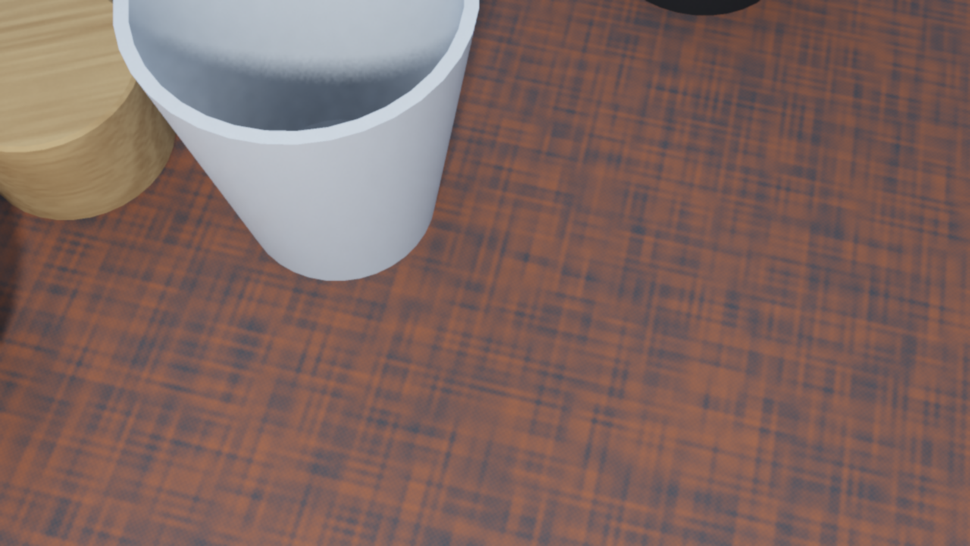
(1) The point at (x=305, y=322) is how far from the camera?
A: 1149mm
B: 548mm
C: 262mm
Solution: C
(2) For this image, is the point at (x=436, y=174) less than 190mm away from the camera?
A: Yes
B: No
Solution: B
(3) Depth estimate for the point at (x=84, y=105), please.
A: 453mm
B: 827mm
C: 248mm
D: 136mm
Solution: C
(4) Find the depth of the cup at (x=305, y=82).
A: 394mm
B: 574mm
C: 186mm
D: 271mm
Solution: D
